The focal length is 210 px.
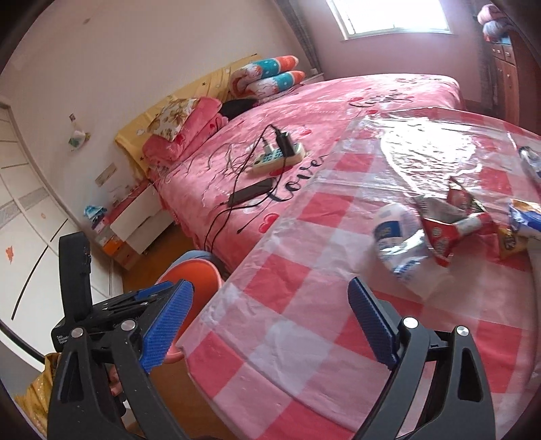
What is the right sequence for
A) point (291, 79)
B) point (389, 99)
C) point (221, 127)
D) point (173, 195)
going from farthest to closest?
point (291, 79), point (221, 127), point (173, 195), point (389, 99)

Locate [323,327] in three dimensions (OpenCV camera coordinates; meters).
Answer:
(0.042, 0.085, 0.154)

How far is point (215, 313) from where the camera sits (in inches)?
8.20

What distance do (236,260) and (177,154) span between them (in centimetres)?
121.0

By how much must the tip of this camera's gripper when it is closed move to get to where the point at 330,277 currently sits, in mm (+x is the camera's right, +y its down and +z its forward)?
(53, 14, 57)

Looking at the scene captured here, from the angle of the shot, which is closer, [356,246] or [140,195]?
[356,246]

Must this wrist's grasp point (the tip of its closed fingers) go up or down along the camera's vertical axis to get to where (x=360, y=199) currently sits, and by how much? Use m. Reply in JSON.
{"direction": "up", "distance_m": 0.067}

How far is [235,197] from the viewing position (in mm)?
597

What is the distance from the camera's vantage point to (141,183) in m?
1.663

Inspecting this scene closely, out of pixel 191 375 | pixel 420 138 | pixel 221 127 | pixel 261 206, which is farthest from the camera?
pixel 221 127

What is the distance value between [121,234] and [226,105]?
57.34 inches

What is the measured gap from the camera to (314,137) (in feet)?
2.252

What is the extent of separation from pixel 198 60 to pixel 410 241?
8.196 feet

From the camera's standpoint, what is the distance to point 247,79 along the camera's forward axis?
161.6 cm

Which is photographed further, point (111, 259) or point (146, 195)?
point (111, 259)

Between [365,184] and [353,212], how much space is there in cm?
5.4

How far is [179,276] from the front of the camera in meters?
0.424

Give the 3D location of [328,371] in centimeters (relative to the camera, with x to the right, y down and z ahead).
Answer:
(4.2, 11.2, 12.5)

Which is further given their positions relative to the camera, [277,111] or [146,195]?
[146,195]

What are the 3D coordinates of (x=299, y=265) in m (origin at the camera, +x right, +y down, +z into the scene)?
(0.028, 0.042, 0.212)

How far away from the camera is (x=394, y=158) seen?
26.5 cm

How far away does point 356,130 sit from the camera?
0.380 meters

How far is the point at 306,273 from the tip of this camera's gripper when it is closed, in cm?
8.0

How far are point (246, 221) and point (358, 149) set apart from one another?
280 mm

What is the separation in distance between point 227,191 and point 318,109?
636 mm

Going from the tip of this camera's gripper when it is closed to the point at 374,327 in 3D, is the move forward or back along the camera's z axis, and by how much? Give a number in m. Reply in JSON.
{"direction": "back", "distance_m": 0.052}

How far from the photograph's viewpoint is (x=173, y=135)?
1.289m
